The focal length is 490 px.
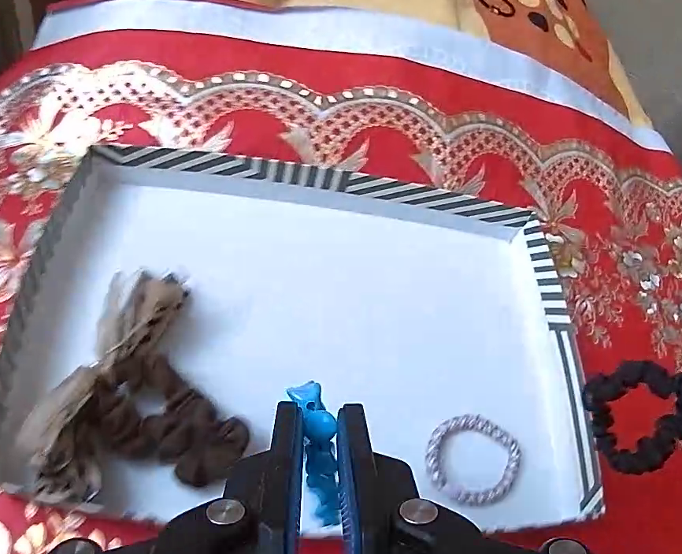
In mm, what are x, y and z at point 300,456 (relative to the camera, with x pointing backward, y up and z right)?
(-102, -40, -9)

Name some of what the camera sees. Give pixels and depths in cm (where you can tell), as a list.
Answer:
- black ruffled scrunchie (634, 416): 31.2 cm
- blue beaded bracelet (319, 451)
- leopard-print fabric bow (134, 325): 23.3 cm
- silver-white braided ring bracelet (474, 459)
- dark brown ruffled scrunchie (181, 436): 21.3 cm

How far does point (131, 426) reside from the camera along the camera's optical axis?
210 millimetres

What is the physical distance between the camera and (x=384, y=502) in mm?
84

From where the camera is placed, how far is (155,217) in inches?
12.22

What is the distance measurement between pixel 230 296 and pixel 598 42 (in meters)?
0.601

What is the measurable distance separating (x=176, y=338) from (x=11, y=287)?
0.119 meters

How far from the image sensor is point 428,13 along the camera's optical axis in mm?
422

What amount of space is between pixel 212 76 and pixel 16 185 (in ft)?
0.589

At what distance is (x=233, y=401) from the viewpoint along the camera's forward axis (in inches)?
9.91

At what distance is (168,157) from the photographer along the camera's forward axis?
12.03 inches

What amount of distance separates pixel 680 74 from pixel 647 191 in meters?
0.545

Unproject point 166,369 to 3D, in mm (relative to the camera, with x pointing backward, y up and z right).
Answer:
(-232, -46, -88)

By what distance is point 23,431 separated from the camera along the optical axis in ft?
0.632

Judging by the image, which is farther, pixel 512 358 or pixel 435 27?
pixel 435 27

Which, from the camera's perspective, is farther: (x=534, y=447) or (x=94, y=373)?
(x=534, y=447)

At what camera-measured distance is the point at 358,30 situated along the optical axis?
1.330ft

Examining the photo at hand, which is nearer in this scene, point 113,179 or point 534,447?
point 534,447
